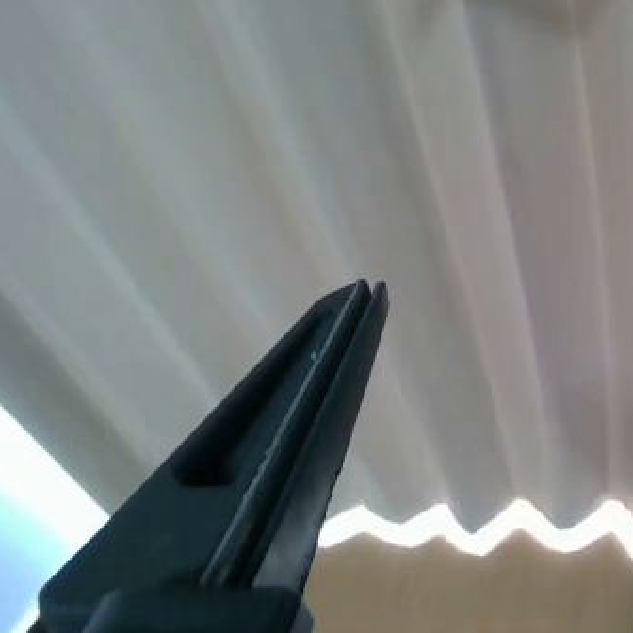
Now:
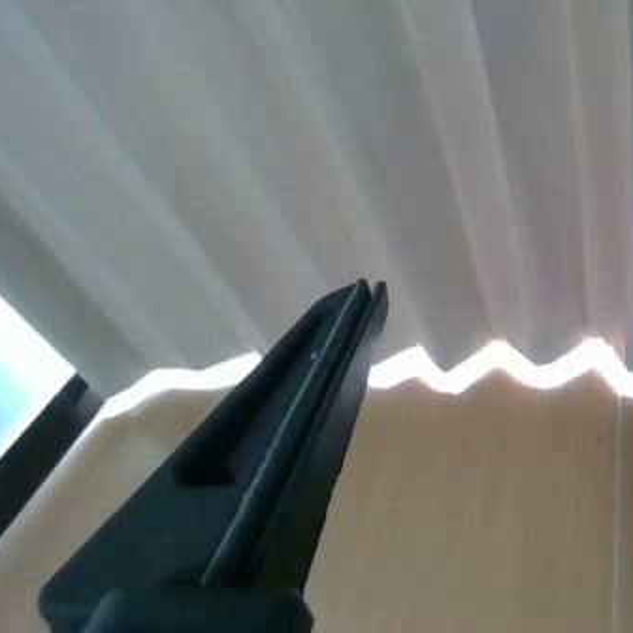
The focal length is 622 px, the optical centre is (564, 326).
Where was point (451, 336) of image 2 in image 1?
[475, 494]
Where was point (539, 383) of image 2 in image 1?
[560, 546]
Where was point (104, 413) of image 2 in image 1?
hidden
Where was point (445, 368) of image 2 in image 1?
[470, 529]
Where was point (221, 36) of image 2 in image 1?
[289, 267]
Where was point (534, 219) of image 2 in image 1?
[562, 413]
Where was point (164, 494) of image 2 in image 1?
on the gripper
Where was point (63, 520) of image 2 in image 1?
out of view
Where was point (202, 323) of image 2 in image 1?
hidden
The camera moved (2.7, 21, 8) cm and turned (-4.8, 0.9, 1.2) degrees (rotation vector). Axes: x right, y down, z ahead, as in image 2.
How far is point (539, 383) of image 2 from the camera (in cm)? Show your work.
In image 1: (560, 546)
Lens distortion: small
With the camera's turn undone = (560, 546) rotated by (4.8, -0.9, -1.2) degrees = (554, 489)
Parallax in y = 489 - 383 = 106 px
Pixels from centre = 489 - 326 = 163 px
Depth = (focal length * move down - pixels from centre * move ahead) / parallax = (622 * 21 - 163 * 8) / 106 = (13062 - 1304) / 106 = 11758 / 106 = 110.9 cm
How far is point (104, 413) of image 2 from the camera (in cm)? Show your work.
In image 1: hidden, so can't triangulate
Depth by eye ~ 126.9 cm
